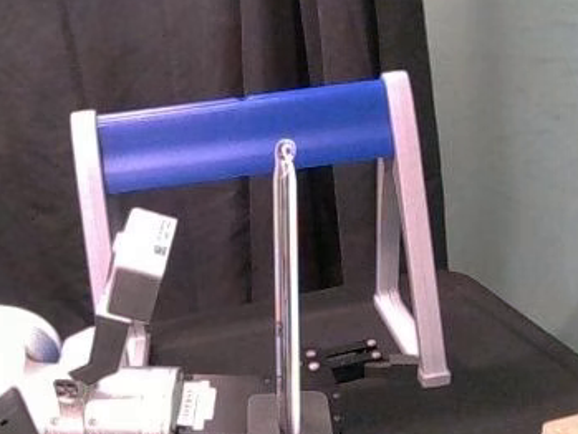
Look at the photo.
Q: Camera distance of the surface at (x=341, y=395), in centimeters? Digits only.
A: 61.5
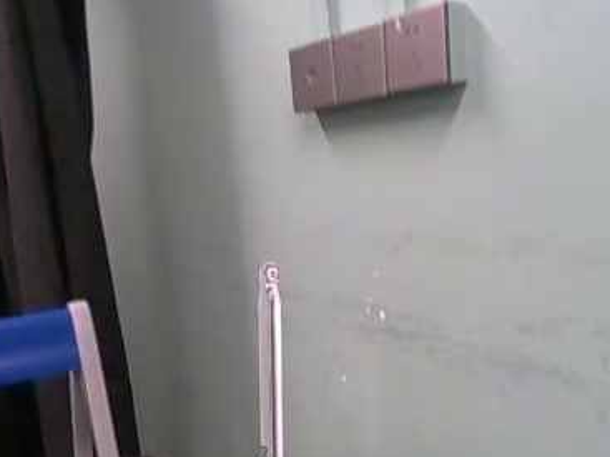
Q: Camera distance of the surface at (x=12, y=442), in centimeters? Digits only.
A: 113.9
